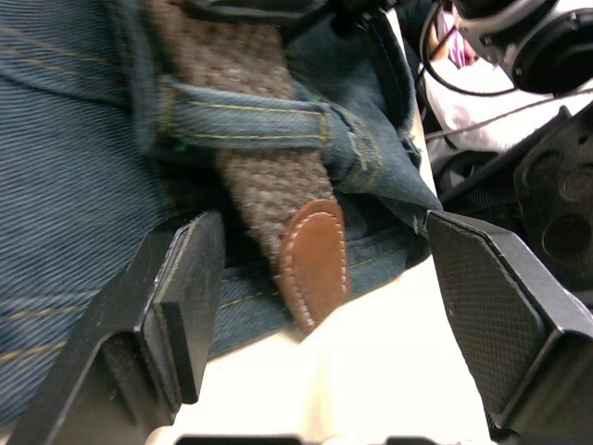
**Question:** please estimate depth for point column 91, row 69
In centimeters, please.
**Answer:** around 9 cm

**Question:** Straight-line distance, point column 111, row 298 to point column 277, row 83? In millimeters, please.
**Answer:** around 72 mm

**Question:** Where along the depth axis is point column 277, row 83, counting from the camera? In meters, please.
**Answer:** around 0.10 m

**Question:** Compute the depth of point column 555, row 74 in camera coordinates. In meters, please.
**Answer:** around 0.27 m

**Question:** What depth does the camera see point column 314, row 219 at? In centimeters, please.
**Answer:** around 11 cm

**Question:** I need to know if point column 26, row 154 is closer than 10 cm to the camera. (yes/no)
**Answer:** yes

